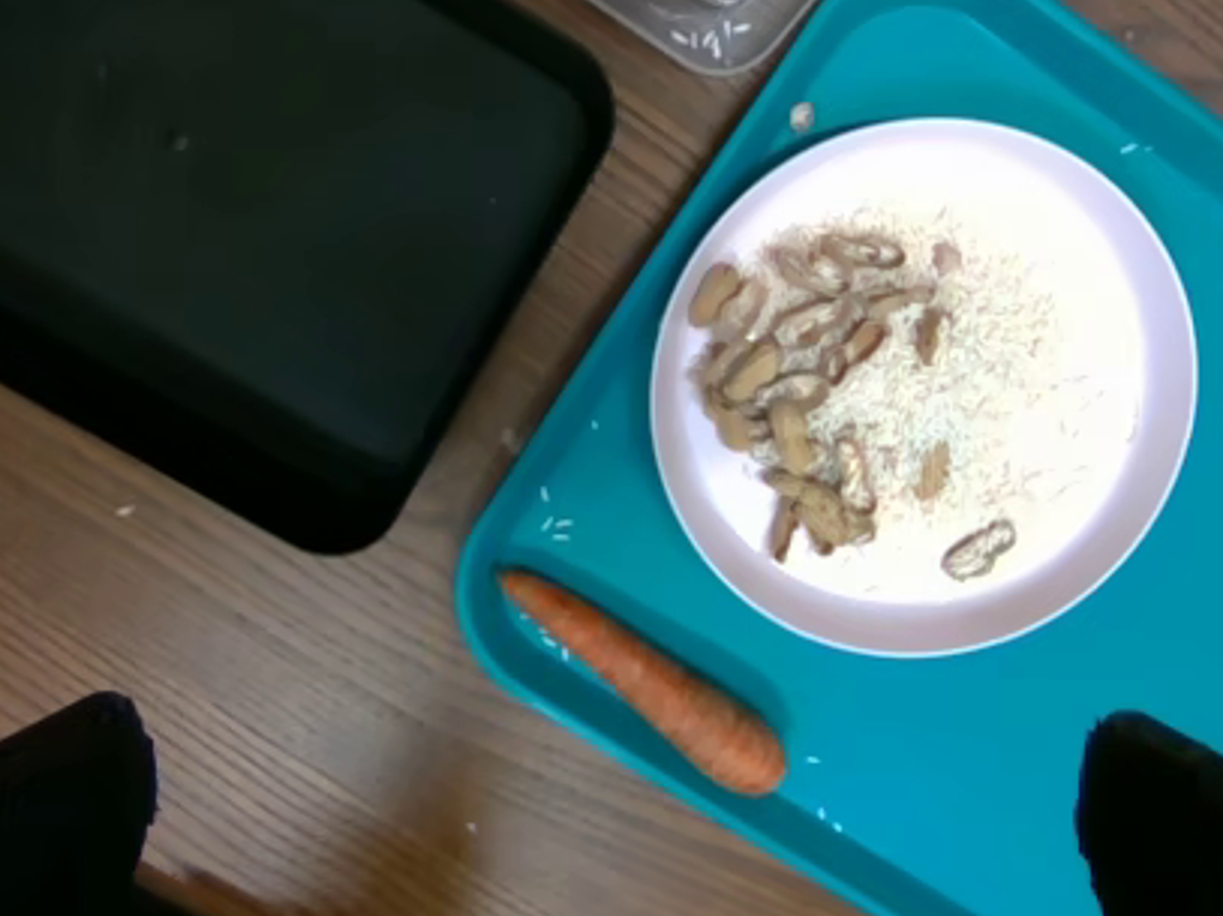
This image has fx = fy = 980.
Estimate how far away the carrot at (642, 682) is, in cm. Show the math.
Actual span: about 12.5 cm
Edge pixels: (500, 580), (778, 779)
Apparent span = sqrt((778 - 500)^2 + (779 - 580)^2) = 342 px
Depth = focal length * actual span / apparent span = 980 * 12.5 / 342 = 35.8 cm
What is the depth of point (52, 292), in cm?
34.7
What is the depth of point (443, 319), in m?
0.348
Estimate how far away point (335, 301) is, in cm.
34.7
